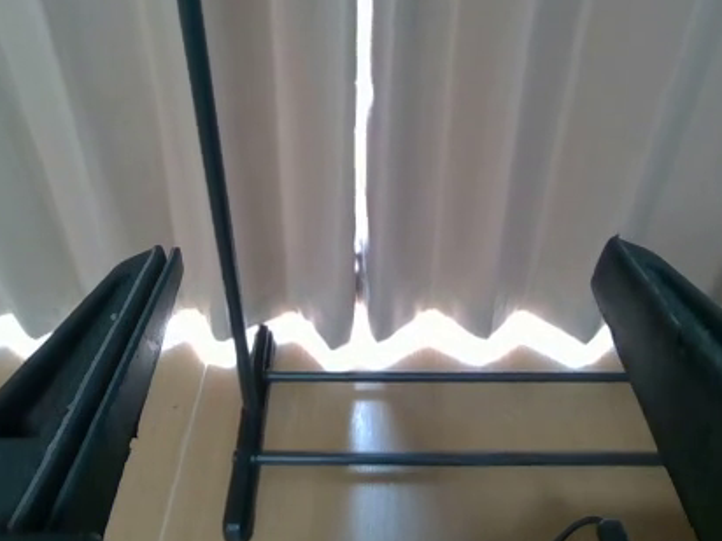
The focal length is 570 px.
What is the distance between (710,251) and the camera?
0.96 metres

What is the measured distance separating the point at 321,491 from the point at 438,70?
630mm

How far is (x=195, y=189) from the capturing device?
871 millimetres

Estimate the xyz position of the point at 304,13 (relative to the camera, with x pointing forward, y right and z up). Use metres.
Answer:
(0.731, -0.073, 0.324)

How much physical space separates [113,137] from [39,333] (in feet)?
1.54

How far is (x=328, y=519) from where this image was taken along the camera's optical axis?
83.2 centimetres

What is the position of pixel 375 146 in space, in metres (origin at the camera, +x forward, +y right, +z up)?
(0.828, 0.019, 0.177)

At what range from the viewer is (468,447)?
925 mm

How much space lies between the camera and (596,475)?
888mm

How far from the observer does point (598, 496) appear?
0.86 metres

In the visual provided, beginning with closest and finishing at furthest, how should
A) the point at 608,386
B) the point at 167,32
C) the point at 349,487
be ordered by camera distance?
the point at 167,32 < the point at 349,487 < the point at 608,386

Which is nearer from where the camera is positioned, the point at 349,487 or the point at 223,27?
the point at 223,27

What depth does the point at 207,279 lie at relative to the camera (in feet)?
3.25

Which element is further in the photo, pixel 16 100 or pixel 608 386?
pixel 608 386

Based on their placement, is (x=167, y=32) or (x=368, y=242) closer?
(x=167, y=32)

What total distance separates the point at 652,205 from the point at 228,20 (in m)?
0.68

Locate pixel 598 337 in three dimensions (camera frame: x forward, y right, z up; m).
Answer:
(1.063, 0.431, -0.121)

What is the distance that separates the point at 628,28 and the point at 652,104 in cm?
10.9

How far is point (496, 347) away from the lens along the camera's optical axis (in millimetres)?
1069

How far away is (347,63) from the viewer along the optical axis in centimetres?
75.5

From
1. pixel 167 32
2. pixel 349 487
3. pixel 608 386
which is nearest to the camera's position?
pixel 167 32

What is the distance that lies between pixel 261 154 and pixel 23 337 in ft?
2.00

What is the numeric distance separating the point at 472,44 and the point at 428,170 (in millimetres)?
189
